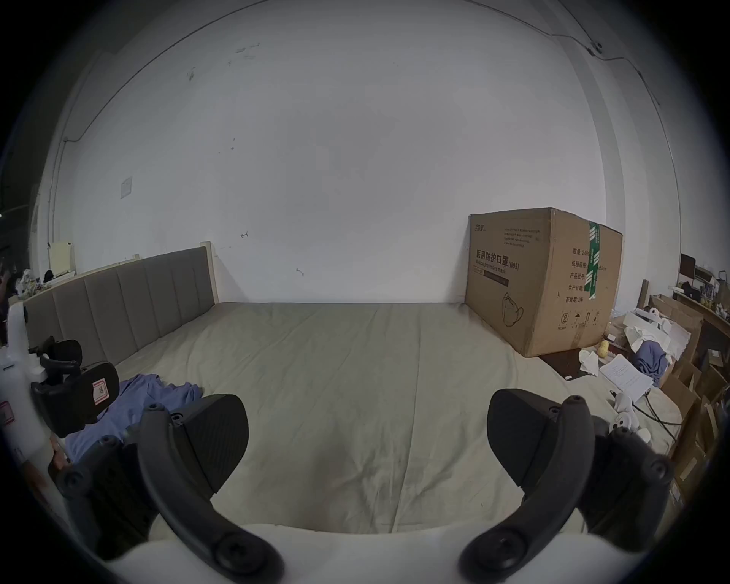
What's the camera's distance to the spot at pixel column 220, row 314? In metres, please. Roughly 0.969 m
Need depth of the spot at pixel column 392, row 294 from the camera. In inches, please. Roughly 46.3 in
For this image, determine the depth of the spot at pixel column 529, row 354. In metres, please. Roughly 0.583 m
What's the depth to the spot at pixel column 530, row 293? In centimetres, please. Roughly 58.9 cm
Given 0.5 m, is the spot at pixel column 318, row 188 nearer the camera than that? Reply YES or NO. NO
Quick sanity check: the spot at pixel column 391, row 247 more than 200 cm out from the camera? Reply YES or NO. NO
